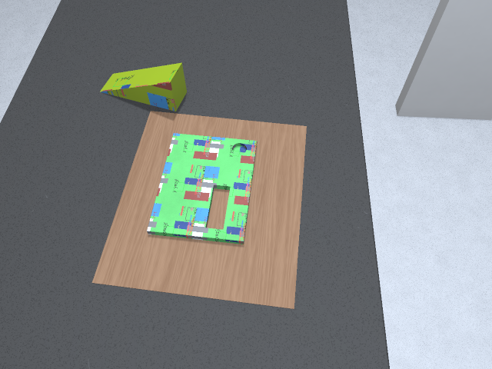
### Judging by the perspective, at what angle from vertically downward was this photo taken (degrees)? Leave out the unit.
33

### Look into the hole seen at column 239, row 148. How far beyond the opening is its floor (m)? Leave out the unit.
0.006

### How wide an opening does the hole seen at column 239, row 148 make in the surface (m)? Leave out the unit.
0.019

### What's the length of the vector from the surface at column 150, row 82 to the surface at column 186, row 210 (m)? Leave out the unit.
0.197

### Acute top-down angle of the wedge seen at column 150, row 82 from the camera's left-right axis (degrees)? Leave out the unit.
19

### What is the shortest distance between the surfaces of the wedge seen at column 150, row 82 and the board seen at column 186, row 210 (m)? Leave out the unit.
0.048

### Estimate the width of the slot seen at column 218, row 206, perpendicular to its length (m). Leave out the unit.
0.021

